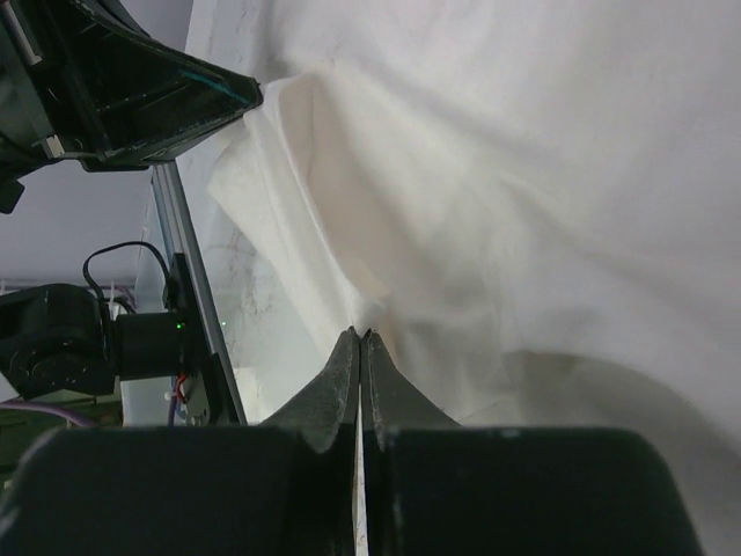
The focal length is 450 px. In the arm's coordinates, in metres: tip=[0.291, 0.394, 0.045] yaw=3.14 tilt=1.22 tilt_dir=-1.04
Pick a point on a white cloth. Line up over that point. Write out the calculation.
White cloth: at (498, 184)
Where the gripper would land: (428, 338)
Offset right in the picture ≈ 0.034 m
Offset up in the picture ≈ 0.050 m
Picture right, in the arm's axes = (cos(yaw), sin(yaw)) = (cos(3.14), sin(3.14)) = (-1.000, 0.002)
Picture up, in the arm's axes = (-sin(yaw), cos(yaw)) = (-0.002, -1.000)
Move = offset right · picture right + offset up · picture up = 0.034 · (-1.000, 0.002) + 0.050 · (-0.002, -1.000) = (-0.034, -0.050) m
Target = tip + move = (0.291, 0.394) + (-0.034, -0.050) = (0.257, 0.344) m
Distance to move = √((-0.034)² + (-0.050)²) = 0.060 m
Already lined up (within 0.02 m)? 0.060 ≥ 0.02, so no
